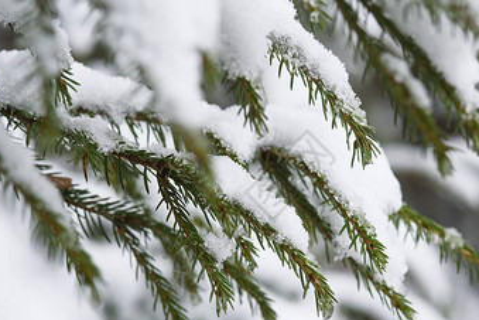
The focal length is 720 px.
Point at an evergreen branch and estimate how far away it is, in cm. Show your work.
Pixel: (328, 234)
Opposite edges: (269, 149), (413, 319)
Apparent size = √((413 − 269)² + (319 − 149)²) = 223 px
Real size ≈ 15.0 cm
Depth = focal length × real size / apparent size = 720 × 15.0 / 223 = 48.4 cm
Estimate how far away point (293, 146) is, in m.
0.497
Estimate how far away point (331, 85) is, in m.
0.438
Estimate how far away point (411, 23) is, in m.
0.516
